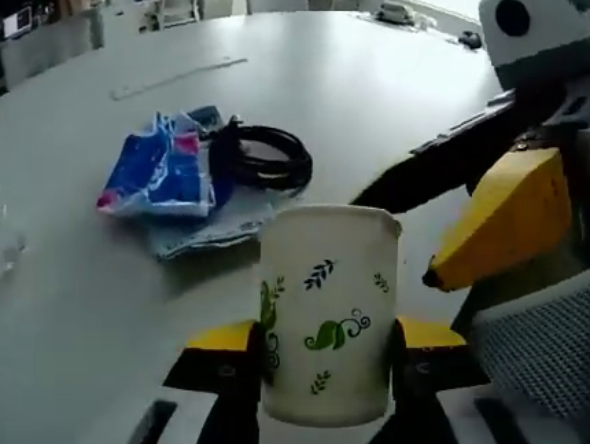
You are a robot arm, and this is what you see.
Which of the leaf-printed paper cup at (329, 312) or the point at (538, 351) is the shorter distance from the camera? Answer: the leaf-printed paper cup at (329, 312)
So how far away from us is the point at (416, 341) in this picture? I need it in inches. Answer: 3 inches
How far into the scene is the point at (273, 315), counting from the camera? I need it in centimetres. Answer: 10 centimetres
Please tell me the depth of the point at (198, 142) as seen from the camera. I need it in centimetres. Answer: 29 centimetres
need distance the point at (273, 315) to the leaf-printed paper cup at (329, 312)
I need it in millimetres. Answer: 22 millimetres
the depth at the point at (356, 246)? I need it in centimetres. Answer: 10 centimetres
